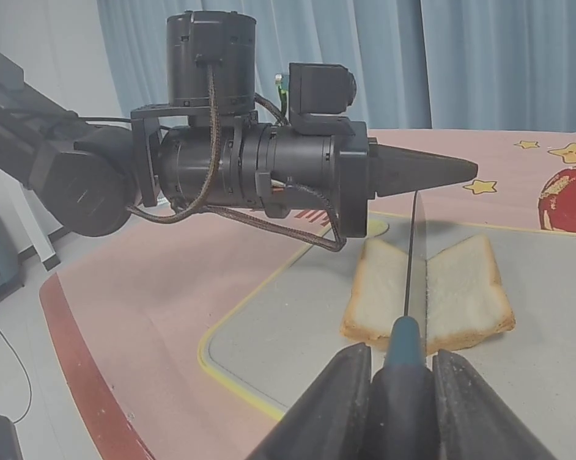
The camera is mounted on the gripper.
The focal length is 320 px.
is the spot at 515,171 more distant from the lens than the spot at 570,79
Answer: no
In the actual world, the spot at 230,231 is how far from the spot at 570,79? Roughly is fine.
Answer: 96 centimeters
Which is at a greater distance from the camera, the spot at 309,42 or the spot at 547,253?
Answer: the spot at 309,42
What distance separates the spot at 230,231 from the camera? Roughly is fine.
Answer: 36 centimeters
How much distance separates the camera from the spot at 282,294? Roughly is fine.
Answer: 24 centimeters
